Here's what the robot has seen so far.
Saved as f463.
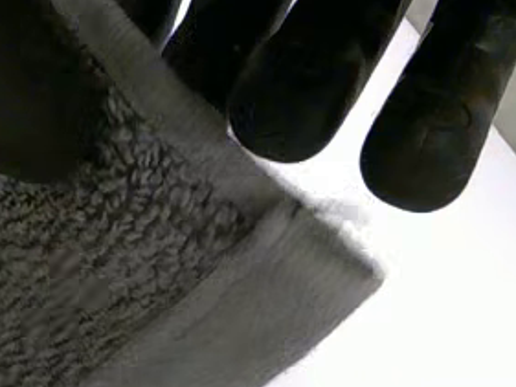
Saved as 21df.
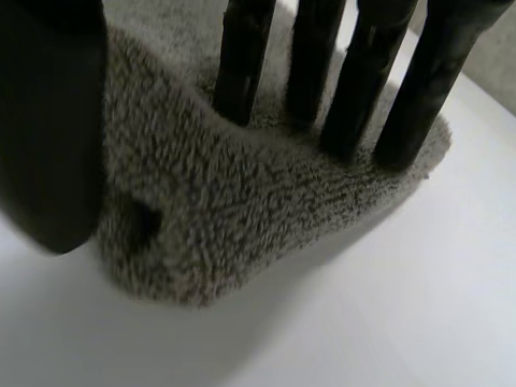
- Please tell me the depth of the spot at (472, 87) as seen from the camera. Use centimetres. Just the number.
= 57.9
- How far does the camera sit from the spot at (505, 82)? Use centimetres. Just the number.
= 58.2
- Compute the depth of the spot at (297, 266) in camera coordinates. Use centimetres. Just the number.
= 30.2
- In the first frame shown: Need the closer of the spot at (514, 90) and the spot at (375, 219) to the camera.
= spot at (375, 219)
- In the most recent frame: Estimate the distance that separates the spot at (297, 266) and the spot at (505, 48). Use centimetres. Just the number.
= 47.2
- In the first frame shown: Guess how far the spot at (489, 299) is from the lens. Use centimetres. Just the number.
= 43.5
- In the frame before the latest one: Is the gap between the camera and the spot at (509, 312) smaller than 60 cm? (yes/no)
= Yes.
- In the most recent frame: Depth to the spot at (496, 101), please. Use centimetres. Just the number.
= 58.6
